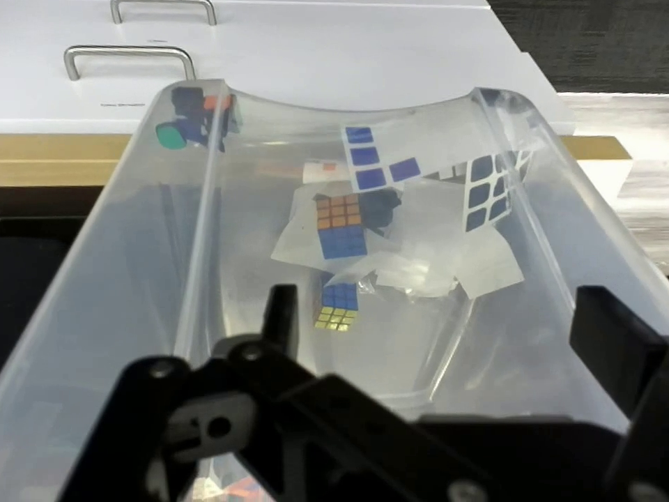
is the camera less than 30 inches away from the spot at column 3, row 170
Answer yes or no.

Yes

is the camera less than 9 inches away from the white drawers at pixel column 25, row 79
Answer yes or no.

No

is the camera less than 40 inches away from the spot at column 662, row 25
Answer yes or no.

No

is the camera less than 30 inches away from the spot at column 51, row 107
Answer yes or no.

Yes

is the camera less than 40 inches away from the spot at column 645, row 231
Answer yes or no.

No

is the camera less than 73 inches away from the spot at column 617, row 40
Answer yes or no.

Yes

